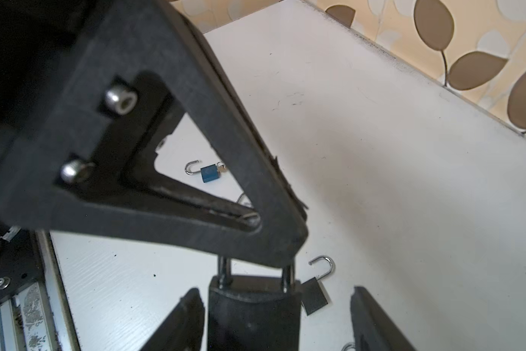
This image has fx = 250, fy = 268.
Q: how far are the fingertips from the padlock located at (255, 311) (m)? Reply in plain English.
A: Right now, the padlock located at (255, 311) is 0.015 metres from the gripper tips.
